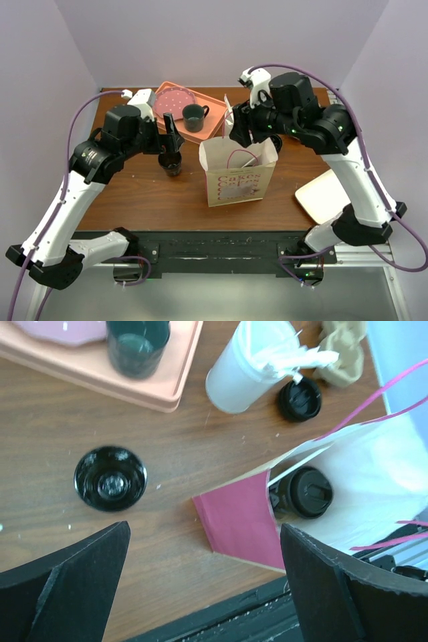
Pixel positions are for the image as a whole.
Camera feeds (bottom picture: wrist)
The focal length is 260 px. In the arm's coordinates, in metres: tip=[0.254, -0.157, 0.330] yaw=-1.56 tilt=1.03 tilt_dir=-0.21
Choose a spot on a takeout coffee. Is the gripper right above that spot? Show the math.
Takeout coffee: pixel (309, 493)
Where the gripper would land: (147, 525)
Gap right in the picture ≈ 0.238 m
Gap up in the picture ≈ 0.050 m
Picture right, in the arm's axes = (cos(yaw), sin(yaw)) = (cos(-1.56), sin(-1.56)) = (0.011, -1.000)
Picture up, in the arm's axes = (-sin(yaw), cos(yaw)) = (1.000, 0.011)
Move = gap right × picture right + gap up × picture up = 0.238 × (0.011, -1.000) + 0.050 × (1.000, 0.011) = (0.053, -0.237) m
Target = tip + move = (0.254, -0.157) + (0.053, -0.237) = (0.307, -0.394) m
Distance to move = √(0.053² + (-0.237)²) = 0.243 m
Lined up (within 0.02 m)? 0.243 ≥ 0.02, so no
